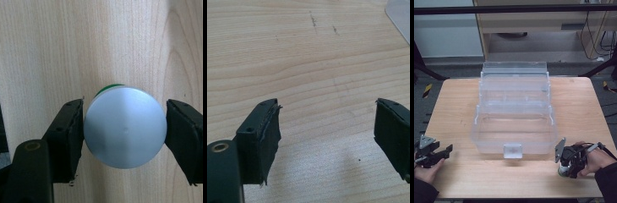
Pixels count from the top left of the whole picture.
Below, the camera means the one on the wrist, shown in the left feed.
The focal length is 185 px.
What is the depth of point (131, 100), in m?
0.084
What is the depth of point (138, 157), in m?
0.088
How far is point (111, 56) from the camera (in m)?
0.134
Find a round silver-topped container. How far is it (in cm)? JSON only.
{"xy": [124, 127], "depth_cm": 8.5}
